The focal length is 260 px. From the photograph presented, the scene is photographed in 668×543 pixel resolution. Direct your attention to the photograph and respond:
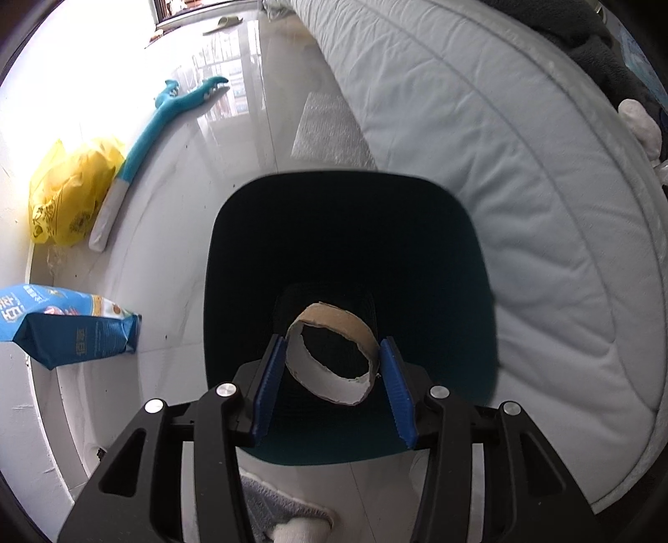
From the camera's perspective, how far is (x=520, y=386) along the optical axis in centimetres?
14.5

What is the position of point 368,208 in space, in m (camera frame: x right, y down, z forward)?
(0.034, -0.065, 0.237)

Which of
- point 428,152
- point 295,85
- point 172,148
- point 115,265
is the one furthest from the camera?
point 295,85

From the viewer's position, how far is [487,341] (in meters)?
0.185

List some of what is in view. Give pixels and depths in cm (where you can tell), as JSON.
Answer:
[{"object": "dark bin", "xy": [351, 267]}, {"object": "floor", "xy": [234, 138], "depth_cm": 54.4}, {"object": "mattress", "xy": [480, 167], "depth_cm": 16.7}, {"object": "blue snack packet", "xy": [71, 330]}, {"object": "cardboard ring", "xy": [332, 358]}]

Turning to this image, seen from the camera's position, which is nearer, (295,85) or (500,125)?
(500,125)

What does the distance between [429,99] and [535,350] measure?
0.775ft

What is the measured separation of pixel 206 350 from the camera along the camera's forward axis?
151 mm

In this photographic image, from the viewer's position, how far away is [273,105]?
1.939 feet

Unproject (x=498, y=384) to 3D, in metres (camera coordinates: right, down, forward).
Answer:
(0.138, 0.089, 0.166)

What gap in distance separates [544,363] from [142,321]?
1.969 feet

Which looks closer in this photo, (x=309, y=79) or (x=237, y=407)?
(x=237, y=407)

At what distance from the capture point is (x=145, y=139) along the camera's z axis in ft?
1.588

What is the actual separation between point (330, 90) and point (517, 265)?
2.427 ft

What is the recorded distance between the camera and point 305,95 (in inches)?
24.15

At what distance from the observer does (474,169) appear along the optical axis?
175mm

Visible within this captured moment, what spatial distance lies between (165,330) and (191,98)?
65.4cm

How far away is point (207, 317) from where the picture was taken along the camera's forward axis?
0.157 metres
